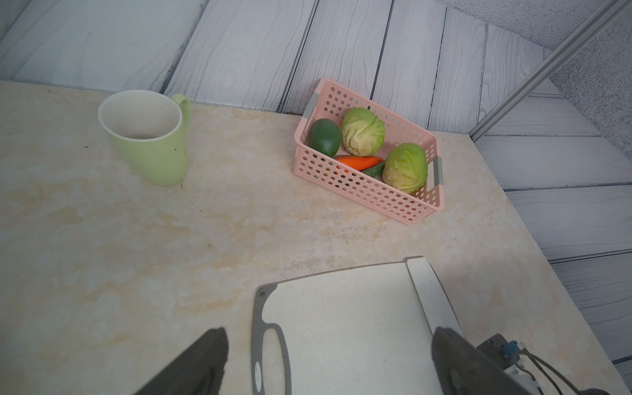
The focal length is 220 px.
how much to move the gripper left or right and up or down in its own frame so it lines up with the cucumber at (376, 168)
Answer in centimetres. 11.6 cm right, 5.7 cm down
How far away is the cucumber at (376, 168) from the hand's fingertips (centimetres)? 41.3 cm
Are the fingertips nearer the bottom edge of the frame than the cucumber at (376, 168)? yes
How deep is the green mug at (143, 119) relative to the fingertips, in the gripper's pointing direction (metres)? 0.244 m
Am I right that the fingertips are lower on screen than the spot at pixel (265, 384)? no
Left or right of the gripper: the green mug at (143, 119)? left
